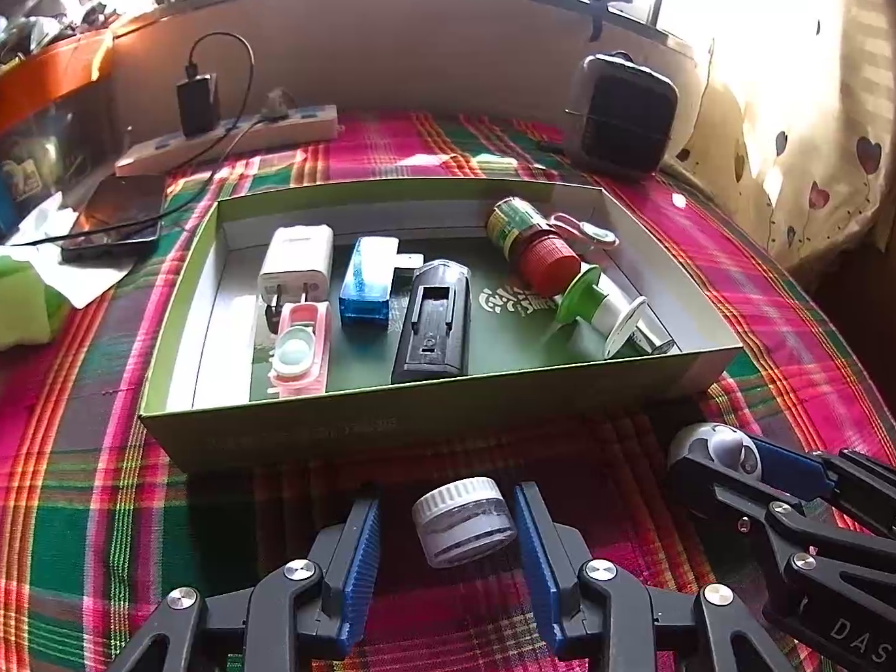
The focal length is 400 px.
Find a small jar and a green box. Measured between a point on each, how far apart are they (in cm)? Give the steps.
Small jar: pixel (464, 522), depth ≈ 10.5 cm
Green box: pixel (434, 421), depth ≈ 13.0 cm
Gap across the image ≈ 2.7 cm
Depth gap = 13.0 - 10.5 = 2.5 cm
Total distance = sqrt(gap across the image^2 + depth gap^2) = sqrt(2.7^2 + 2.5^2) = 3.7 cm
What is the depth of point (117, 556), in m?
0.098
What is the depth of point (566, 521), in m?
0.130
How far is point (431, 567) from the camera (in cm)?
11.7
